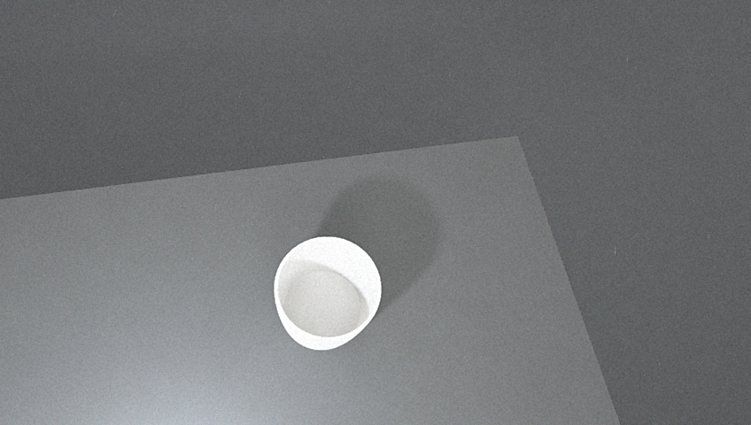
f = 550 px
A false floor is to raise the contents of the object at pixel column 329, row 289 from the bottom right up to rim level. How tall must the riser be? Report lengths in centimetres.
13.2 cm
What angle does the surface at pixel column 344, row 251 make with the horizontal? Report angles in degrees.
88 deg
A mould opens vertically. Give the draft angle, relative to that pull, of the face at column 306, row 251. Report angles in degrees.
2 deg
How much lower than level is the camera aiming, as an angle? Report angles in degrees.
65 deg
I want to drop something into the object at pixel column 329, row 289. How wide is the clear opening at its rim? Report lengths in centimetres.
14.6 cm
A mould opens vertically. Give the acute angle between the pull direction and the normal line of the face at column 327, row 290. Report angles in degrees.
0 deg
